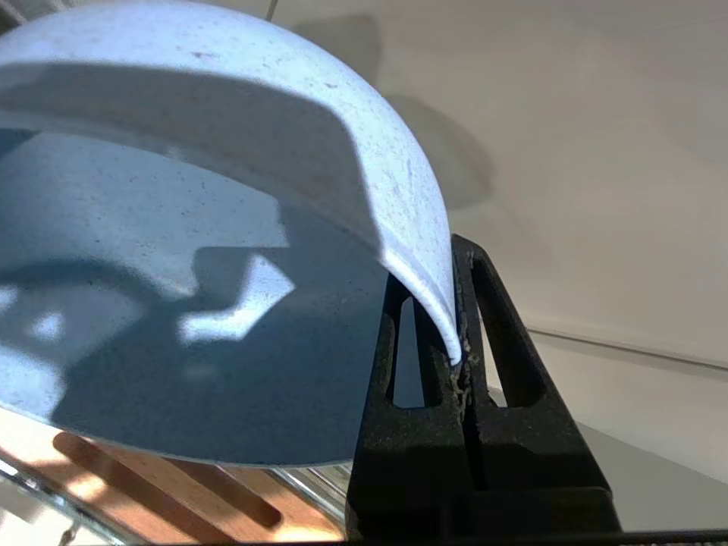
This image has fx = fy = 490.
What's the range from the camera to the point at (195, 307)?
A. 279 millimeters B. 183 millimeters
B
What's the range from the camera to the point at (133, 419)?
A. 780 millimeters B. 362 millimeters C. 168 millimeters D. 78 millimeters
C
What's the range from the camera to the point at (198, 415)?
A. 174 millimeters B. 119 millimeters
A
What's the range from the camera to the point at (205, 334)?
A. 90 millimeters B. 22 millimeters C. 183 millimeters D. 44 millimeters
C
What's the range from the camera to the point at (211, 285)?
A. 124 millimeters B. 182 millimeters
B
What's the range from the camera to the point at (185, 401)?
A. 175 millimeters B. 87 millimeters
A
